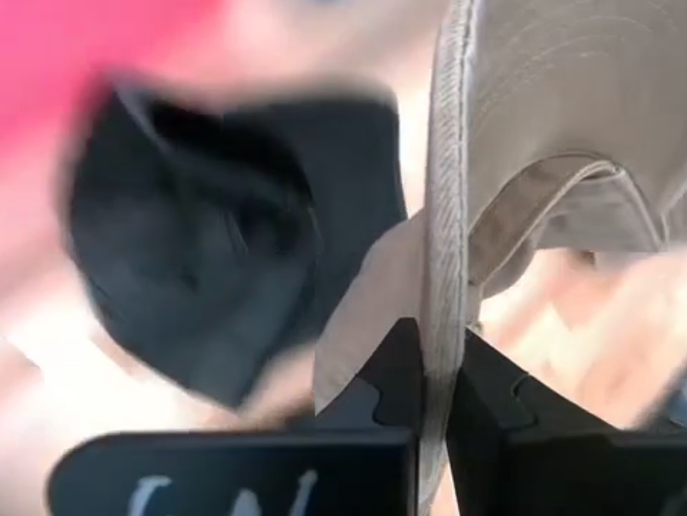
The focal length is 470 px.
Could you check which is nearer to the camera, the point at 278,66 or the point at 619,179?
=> Pretty sure it's the point at 619,179.
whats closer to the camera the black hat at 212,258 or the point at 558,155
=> The point at 558,155 sits closer.
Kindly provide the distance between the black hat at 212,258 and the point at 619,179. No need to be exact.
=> I get 23 cm.
